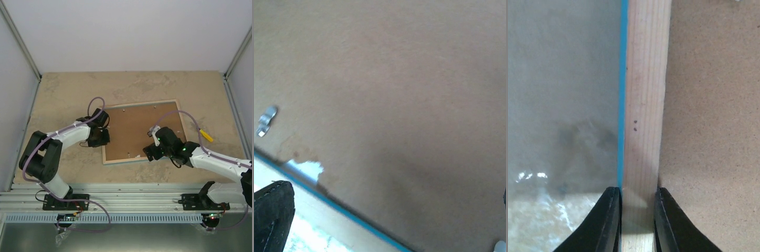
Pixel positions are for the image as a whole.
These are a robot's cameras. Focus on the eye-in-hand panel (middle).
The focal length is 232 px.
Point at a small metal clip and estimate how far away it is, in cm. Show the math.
Location: (266, 121)
Edges: (258, 136), (272, 106)
Size in the image = sqrt((272 - 258)^2 + (136 - 106)^2) = 33 px
Physical size ≈ 2.5 cm
Distance = focal length * physical size / size in the image = 232 * 2.5 / 33 = 17.6 cm
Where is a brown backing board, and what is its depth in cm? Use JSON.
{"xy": [414, 63], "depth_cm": 18.1}
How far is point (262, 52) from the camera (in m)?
0.19
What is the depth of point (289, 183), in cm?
9.2
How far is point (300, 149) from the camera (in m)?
0.17
